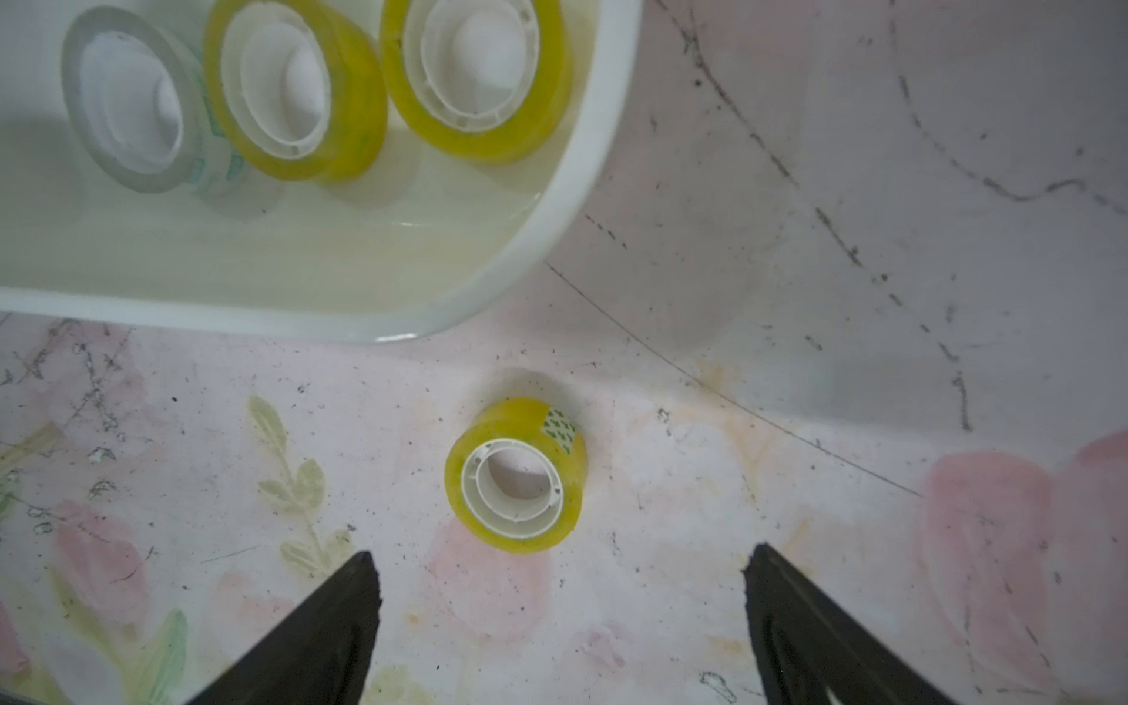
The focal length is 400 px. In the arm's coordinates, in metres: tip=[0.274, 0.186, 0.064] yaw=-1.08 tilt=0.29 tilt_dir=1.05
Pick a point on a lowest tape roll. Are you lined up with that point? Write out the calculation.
Lowest tape roll: at (523, 434)
Spot straight below the gripper: (577, 484)
Error right in the picture ≈ -0.017 m
Error up in the picture ≈ 0.016 m
Picture right, in the arm's axes = (cos(yaw), sin(yaw)) = (cos(-1.08), sin(-1.08)) = (0.471, -0.882)
Picture up, in the arm's axes = (-sin(yaw), cos(yaw)) = (0.882, 0.471)
Move = error right × picture right + error up × picture up = -0.017 × (0.471, -0.882) + 0.016 × (0.882, 0.471) = (0.006, 0.023) m
Target = tip + move = (0.274, 0.186) + (0.006, 0.023) = (0.280, 0.209) m
Distance to move = √(0.006² + 0.023²) = 0.024 m
Lined up (within 0.02 m)? 0.024 ≥ 0.02, so no
